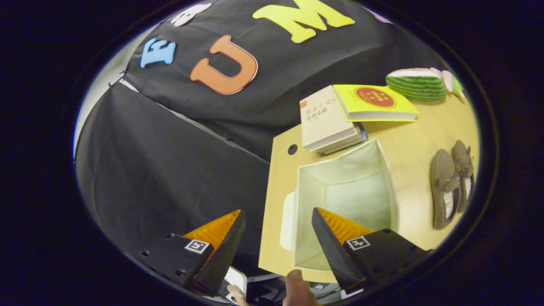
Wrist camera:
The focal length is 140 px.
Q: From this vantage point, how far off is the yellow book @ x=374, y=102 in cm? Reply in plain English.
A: The depth of the yellow book @ x=374, y=102 is 28.8 centimeters.
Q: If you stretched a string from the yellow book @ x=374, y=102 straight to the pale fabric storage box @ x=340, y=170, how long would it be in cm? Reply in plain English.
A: From the yellow book @ x=374, y=102 to the pale fabric storage box @ x=340, y=170 it is 24.4 centimeters.
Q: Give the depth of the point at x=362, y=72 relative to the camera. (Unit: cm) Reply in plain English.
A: The point at x=362, y=72 lies at roughly 41.3 centimeters from the camera.
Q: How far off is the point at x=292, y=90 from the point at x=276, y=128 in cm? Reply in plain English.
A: The point at x=276, y=128 and the point at x=292, y=90 are 26.7 centimeters apart.
